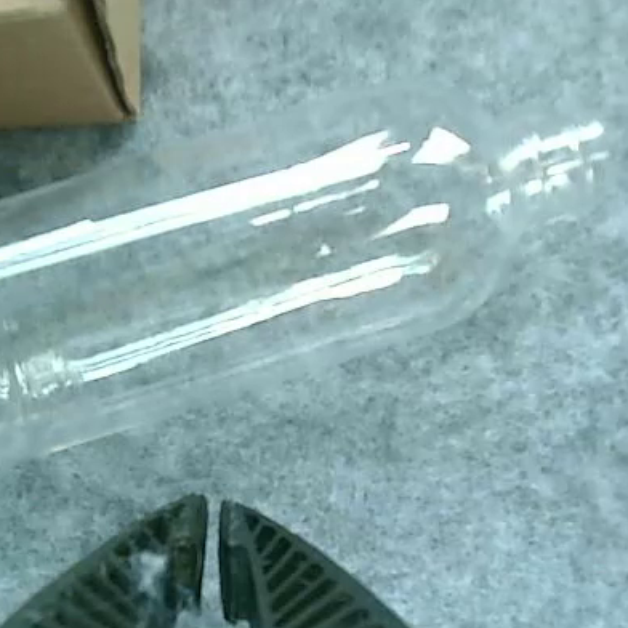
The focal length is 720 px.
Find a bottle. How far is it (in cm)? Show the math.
Pixel: (74, 309)
Opposite edges: (223, 134), (298, 369)
Span in pixels = √((298 - 223)² + (369 - 134)²) = 247 px
Actual span ≈ 5.0 cm
Distance = focal length × actual span / span in pixels = 720 × 5.0 / 247 = 14.6 cm
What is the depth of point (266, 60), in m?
0.148
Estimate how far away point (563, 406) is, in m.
0.136
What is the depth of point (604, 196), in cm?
14.1
